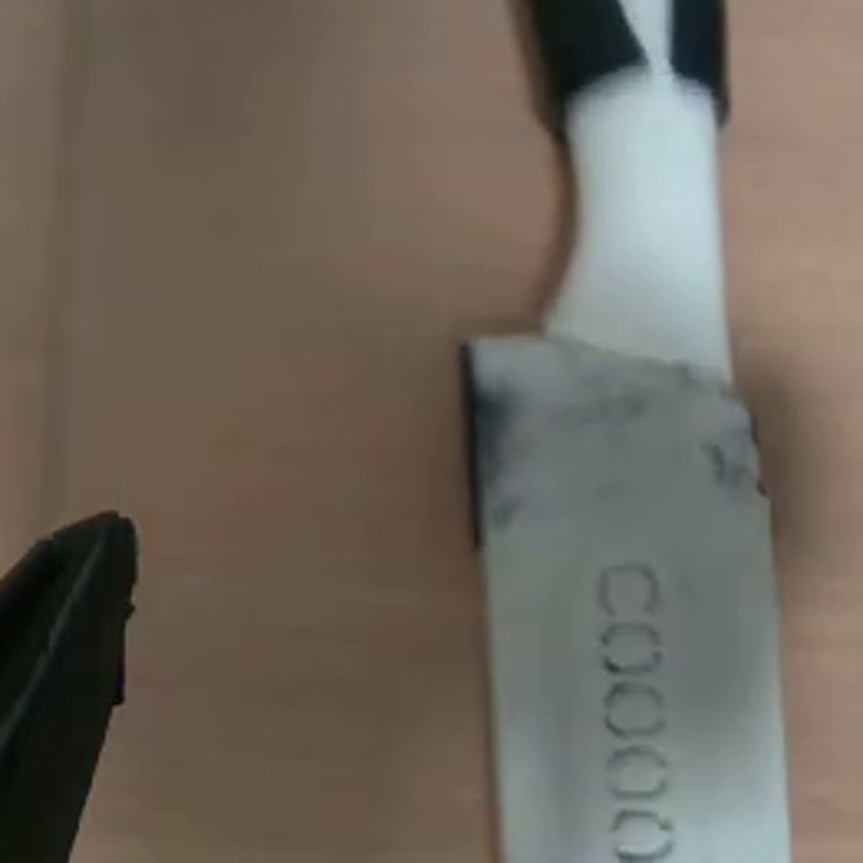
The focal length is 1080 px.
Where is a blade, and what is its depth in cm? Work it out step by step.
Position in the image: (617, 459)
Endpoints: (495, 753), (781, 733)
Apparent size = sqrt((781 - 495)**2 + (753 - 733)**2) = 287 px
Physical size ~ 4.6 cm
Depth = focal length * physical size / apparent size = 1080 * 4.6 / 287 = 17.3 cm
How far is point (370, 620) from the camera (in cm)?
18.0
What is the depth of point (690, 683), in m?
0.170
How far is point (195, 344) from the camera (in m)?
0.187
